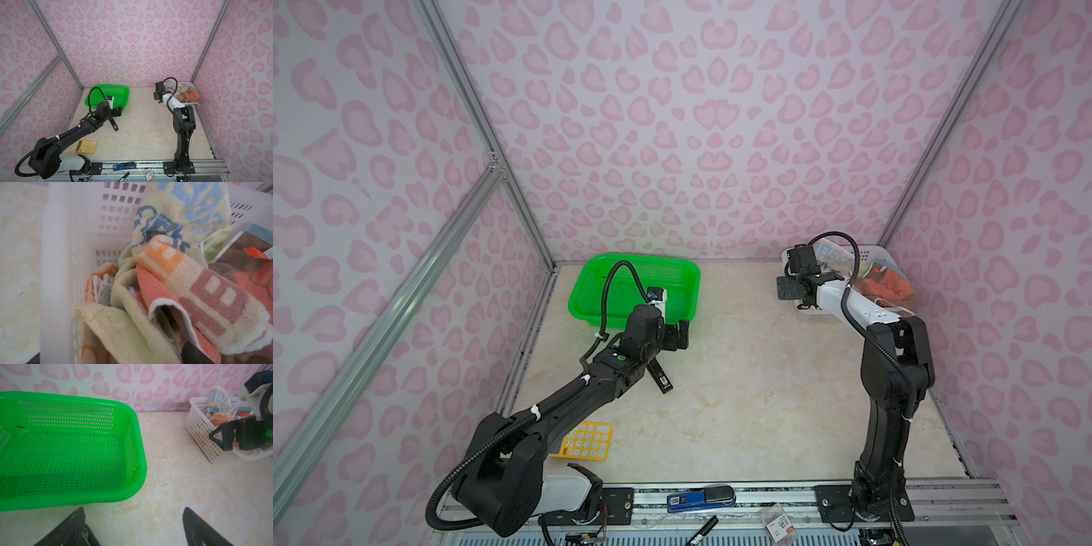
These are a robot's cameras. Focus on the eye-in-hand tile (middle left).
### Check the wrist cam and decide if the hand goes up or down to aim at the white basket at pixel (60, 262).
up

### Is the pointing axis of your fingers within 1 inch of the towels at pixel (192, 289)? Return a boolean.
false

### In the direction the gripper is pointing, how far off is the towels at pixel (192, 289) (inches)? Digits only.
1

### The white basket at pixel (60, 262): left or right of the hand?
left

